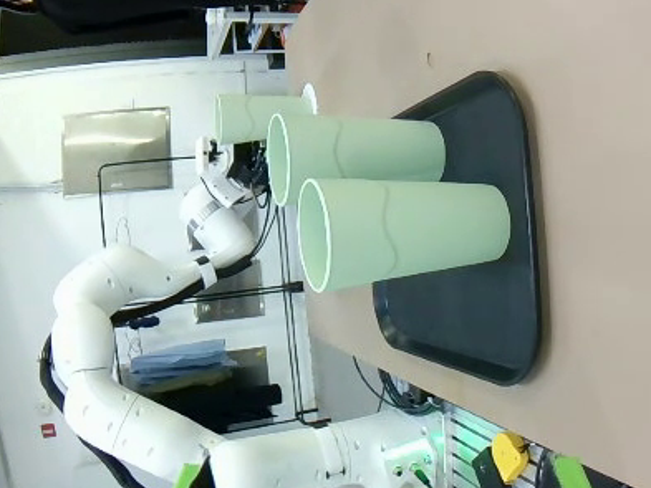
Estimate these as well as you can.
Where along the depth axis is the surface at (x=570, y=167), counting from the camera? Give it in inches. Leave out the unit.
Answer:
15.7
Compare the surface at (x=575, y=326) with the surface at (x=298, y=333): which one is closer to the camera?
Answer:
surface at (x=575, y=326)
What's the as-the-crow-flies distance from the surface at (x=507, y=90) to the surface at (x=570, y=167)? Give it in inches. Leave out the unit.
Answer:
3.4
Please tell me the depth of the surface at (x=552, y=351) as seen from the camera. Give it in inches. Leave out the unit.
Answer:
17.0
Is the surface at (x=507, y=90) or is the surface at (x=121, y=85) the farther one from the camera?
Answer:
surface at (x=121, y=85)
